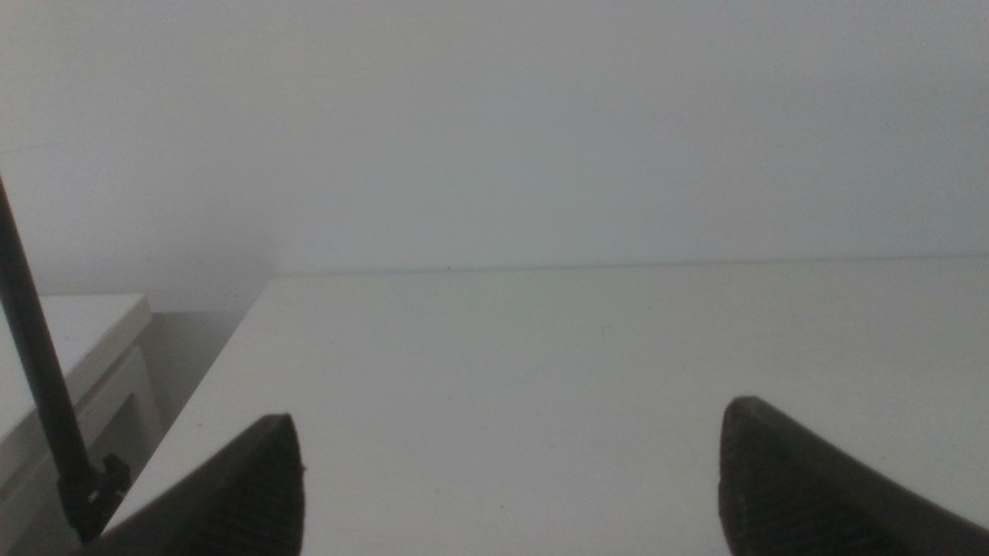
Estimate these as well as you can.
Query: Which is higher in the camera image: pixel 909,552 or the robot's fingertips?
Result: the robot's fingertips
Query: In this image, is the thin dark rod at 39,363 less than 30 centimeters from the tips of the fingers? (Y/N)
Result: N
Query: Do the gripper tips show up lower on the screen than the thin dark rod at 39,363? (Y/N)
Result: Y
